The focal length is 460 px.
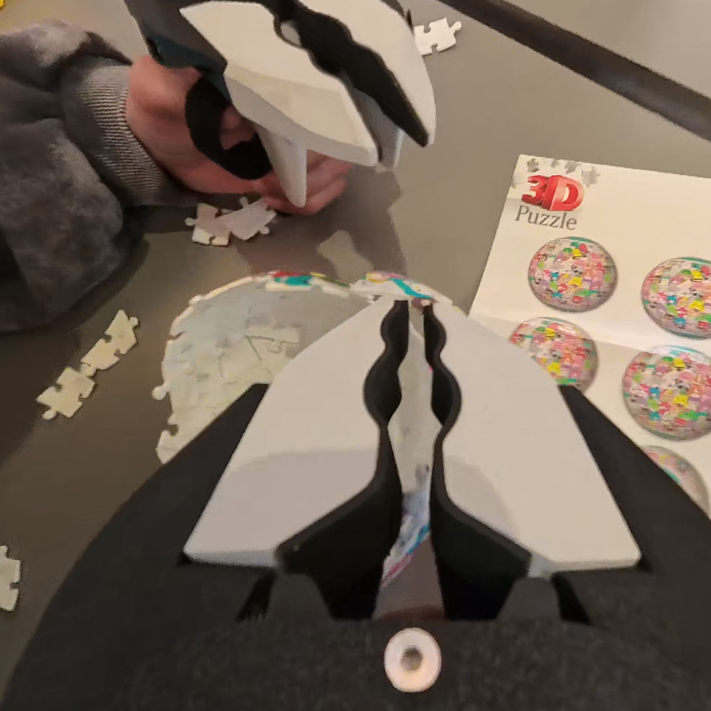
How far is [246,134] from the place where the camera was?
0.685 ft

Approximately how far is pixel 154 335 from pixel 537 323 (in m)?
0.236

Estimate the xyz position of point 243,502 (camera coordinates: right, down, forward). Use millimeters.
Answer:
(-16, 22, 74)

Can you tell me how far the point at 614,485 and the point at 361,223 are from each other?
240mm

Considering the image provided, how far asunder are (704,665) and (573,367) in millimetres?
186

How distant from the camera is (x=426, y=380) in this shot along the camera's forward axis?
6.05 inches

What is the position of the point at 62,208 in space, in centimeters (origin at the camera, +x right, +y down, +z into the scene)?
(-17.0, -8.8, 29.5)

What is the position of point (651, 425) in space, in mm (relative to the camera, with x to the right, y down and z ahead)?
(141, 33, 200)

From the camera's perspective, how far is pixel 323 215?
293 millimetres

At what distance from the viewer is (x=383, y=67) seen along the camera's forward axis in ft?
0.479

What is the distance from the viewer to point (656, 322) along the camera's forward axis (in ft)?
0.686

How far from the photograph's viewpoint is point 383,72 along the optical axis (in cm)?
14.7

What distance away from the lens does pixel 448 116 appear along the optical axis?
0.921 feet

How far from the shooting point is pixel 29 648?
6.0cm

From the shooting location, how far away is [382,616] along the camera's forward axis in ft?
0.730
